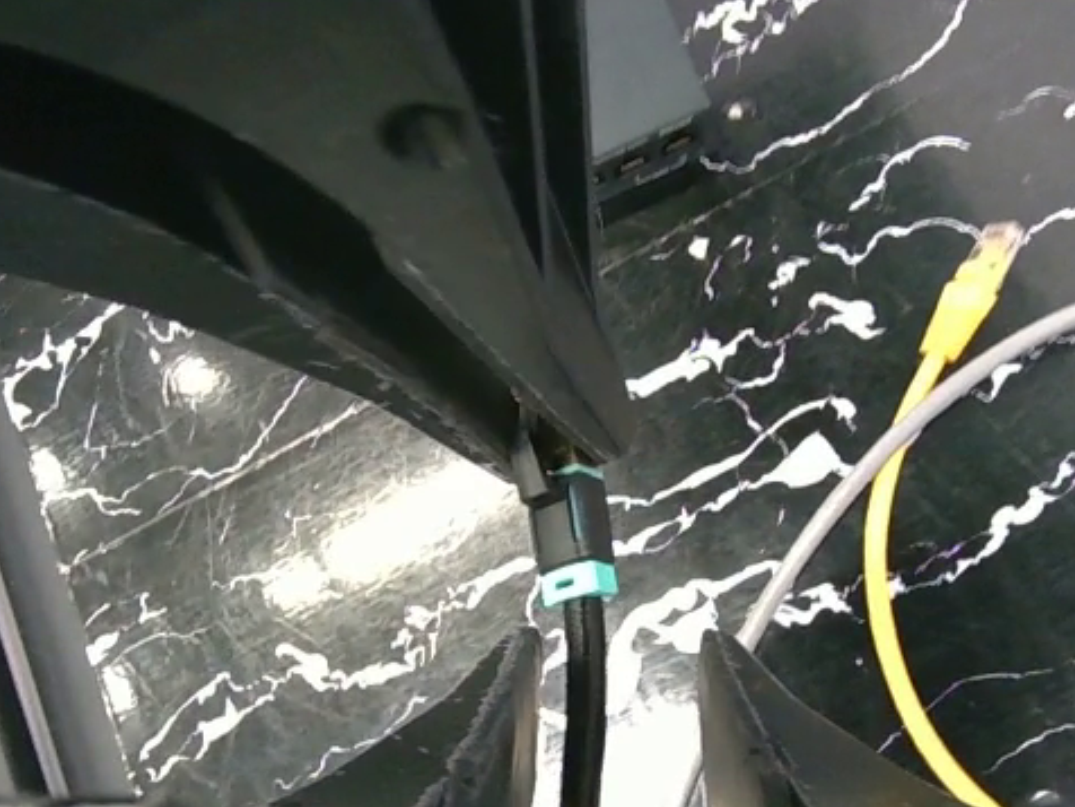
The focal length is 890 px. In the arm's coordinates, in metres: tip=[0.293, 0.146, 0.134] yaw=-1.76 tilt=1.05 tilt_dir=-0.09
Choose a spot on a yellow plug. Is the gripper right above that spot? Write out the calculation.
Yellow plug: pixel (967, 299)
Going straight down, the gripper lands at: (617, 651)
Gap right in the picture ~ 0.085 m
Gap up in the picture ~ 0.105 m
Picture right, in the arm's axes = (cos(yaw), sin(yaw)) = (cos(-1.76), sin(-1.76)) = (-0.188, -0.982)
Picture up, in the arm's axes = (-sin(yaw), cos(yaw)) = (0.982, -0.188)
Move = gap right * picture right + gap up * picture up = 0.085 * (-0.188, -0.982) + 0.105 * (0.982, -0.188) = (0.087, -0.103) m
Goal = tip + move = (0.293, 0.146) + (0.087, -0.103) = (0.380, 0.043) m
Length of the move = sqrt(0.087**2 + (-0.103)**2) = 0.135 m
Lined up (within 0.02 m)? 0.135 >= 0.02, so no
